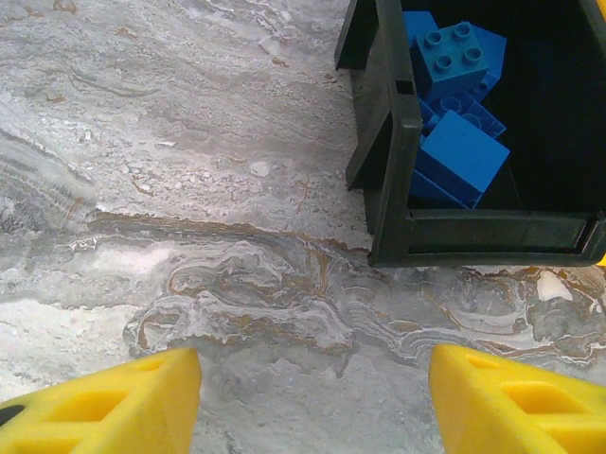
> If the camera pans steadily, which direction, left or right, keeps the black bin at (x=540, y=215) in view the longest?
Right.
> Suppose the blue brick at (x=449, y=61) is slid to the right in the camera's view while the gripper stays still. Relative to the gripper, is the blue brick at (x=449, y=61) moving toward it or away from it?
Away from it.
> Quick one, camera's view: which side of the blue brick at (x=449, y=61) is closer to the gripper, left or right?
Left.
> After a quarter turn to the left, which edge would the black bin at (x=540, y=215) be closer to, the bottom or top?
Top.
